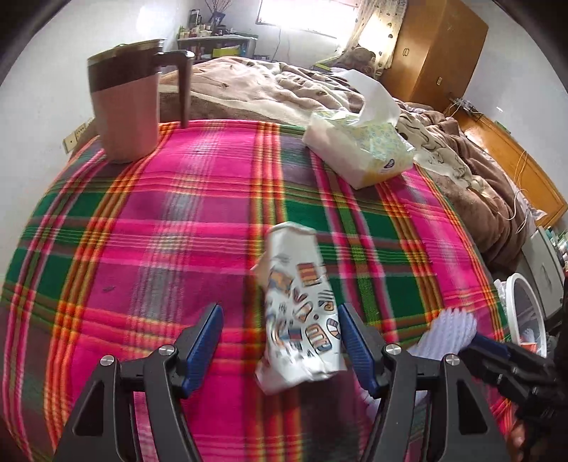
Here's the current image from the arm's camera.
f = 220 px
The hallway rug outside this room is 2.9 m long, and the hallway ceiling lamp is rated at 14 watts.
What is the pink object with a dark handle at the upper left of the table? A lidded mug
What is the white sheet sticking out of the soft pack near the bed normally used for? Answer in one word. Wiping
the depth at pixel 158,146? 20.8 cm.
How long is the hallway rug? 2.9 m
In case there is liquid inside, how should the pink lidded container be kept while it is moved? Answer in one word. Upright
